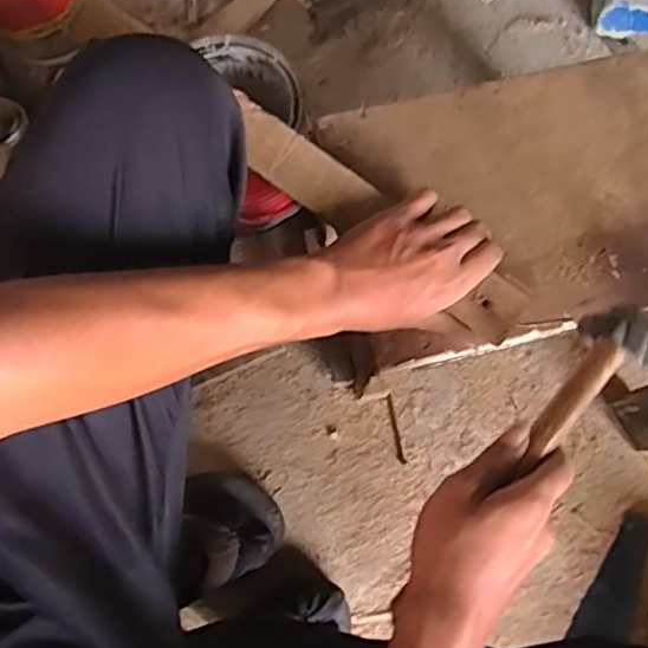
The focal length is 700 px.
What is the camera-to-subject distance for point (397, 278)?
46.5cm

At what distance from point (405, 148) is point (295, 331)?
0.227m

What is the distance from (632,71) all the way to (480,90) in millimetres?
136

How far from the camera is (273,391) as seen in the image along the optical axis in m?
0.752

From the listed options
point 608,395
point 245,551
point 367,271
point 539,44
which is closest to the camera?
point 367,271

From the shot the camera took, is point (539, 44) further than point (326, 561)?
Yes

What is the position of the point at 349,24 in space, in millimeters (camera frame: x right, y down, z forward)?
(32, -372, 850)

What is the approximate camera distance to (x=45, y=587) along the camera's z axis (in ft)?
1.255

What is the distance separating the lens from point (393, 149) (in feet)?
1.907

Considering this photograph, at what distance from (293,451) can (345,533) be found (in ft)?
0.325

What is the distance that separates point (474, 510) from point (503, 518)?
1.6cm

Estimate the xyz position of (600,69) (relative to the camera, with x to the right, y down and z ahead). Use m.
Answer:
(0.240, -0.221, 0.596)

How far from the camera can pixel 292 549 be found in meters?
0.711

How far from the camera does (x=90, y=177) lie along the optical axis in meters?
0.397

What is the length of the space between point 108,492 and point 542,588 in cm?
48.2

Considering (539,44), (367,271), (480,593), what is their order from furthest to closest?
(539,44) > (367,271) > (480,593)

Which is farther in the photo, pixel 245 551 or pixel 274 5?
pixel 274 5

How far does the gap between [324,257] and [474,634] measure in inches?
9.70

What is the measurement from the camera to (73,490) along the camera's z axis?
40.2 centimetres

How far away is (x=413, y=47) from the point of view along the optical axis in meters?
0.844

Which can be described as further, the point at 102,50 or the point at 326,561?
the point at 326,561

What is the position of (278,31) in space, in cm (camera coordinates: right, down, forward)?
(-5.6, -36.3, 85.0)

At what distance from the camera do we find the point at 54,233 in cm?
38.9
